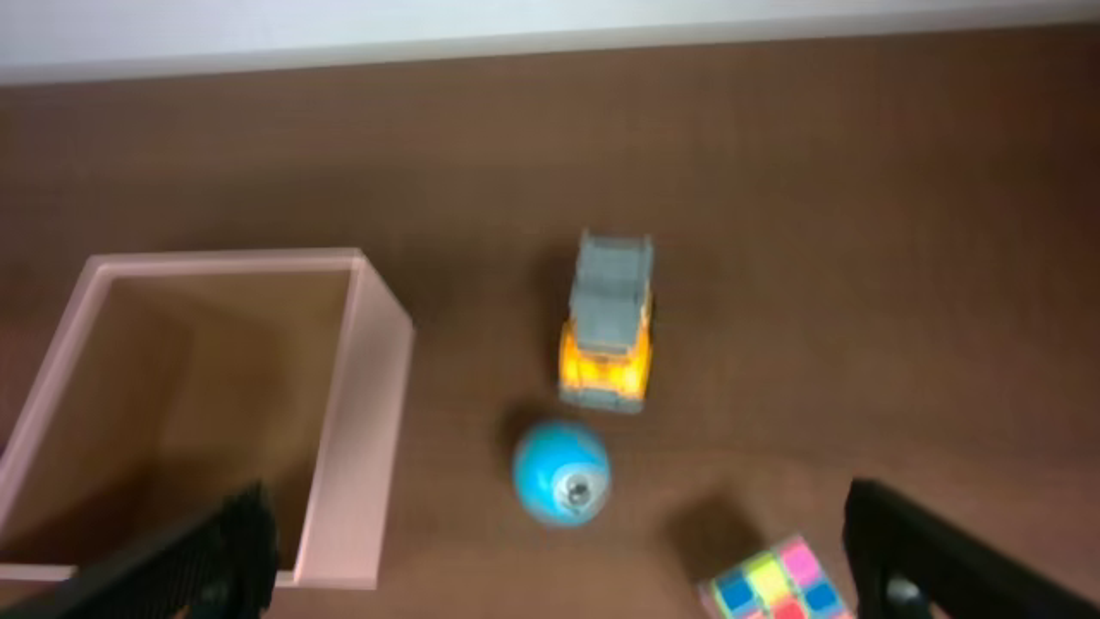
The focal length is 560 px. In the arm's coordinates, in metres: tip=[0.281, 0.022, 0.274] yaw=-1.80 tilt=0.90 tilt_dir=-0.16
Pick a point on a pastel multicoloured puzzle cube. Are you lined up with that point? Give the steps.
Pastel multicoloured puzzle cube: pixel (777, 587)
Going straight down, the gripper lands at: (584, 569)
Error right in the image ≈ 0.100 m
Error up in the image ≈ -0.011 m
Image right, in the arm's axes = (cos(yaw), sin(yaw)) = (cos(-1.80), sin(-1.80)) = (-0.227, -0.974)
Image up, in the arm's axes = (-sin(yaw), cos(yaw)) = (0.974, -0.227)
Move = error right * image right + error up * image up = 0.100 * (-0.227, -0.974) + (-0.011) * (0.974, -0.227) = (-0.033, -0.095) m
New position = tip + move = (0.281, 0.022) + (-0.033, -0.095) = (0.248, -0.073) m
Distance to move = sqrt((-0.033)^2 + (-0.095)^2) = 0.101 m
Lined up (within 0.02 m)? 0.101 >= 0.02, so no
